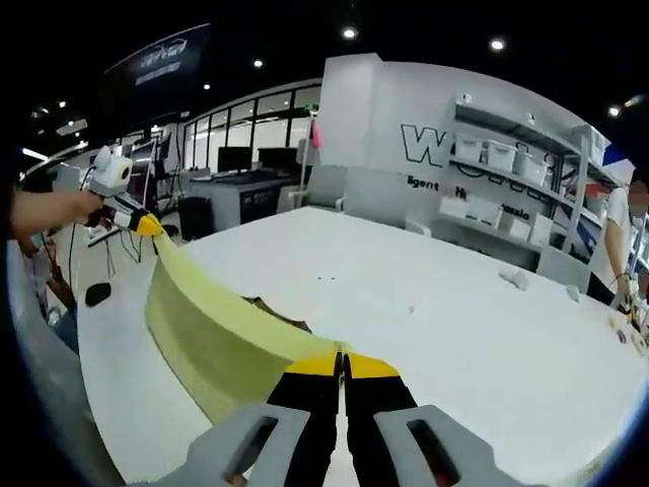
Looking through the camera, pixel x=407, y=236 is about 90.3 cm away.
The depth of pixel x=360, y=247 is 73.7 cm.
Relative to the camera, pixel x=443, y=348 sits at a depth of 33.7 cm.
The segment joining pixel x=456, y=412 and pixel x=407, y=236 has a length of 76.8 cm.
A straight line from pixel x=309, y=94 to pixel x=354, y=69 would be 138.8 cm long.
The range from the camera to pixel x=456, y=412 is 21.2 cm.
Checking pixel x=309, y=94 against pixel x=354, y=69, the one with less depth is pixel x=354, y=69.
Relative to the camera, pixel x=182, y=401 sits at a depth of 18.2 cm.
